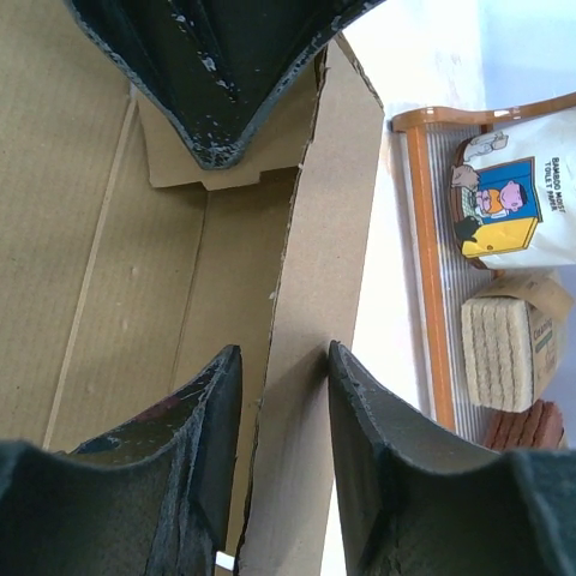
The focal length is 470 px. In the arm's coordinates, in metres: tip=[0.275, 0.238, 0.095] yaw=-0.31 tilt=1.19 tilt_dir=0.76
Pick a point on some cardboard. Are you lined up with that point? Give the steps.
Cardboard: pixel (79, 288)
Spot straight below the gripper: (285, 355)
Gap right in the image ~ -0.026 m
Gap up in the image ~ 0.023 m
Image right, in the arm's axes = (cos(yaw), sin(yaw)) = (cos(-0.31), sin(-0.31)) = (0.952, -0.305)
Image up, in the arm's axes = (-sin(yaw), cos(yaw)) = (0.305, 0.952)
Move = gap right * image right + gap up * image up = -0.026 * (0.952, -0.305) + 0.023 * (0.305, 0.952) = (-0.018, 0.030) m
New position = tip + move = (0.275, 0.238) + (-0.018, 0.030) = (0.257, 0.268) m
Length of the move = sqrt((-0.018)**2 + 0.030**2) = 0.035 m
Lined up (within 0.02 m)? 0.035 >= 0.02, so no
